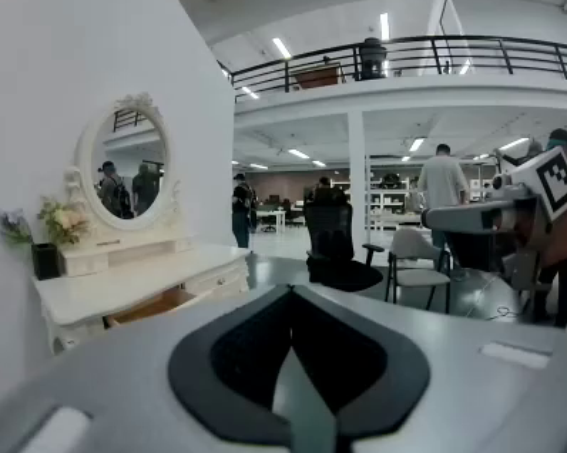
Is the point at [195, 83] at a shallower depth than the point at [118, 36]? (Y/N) N
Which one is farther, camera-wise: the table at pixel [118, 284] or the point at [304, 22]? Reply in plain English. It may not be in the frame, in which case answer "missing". I'd go with the point at [304, 22].
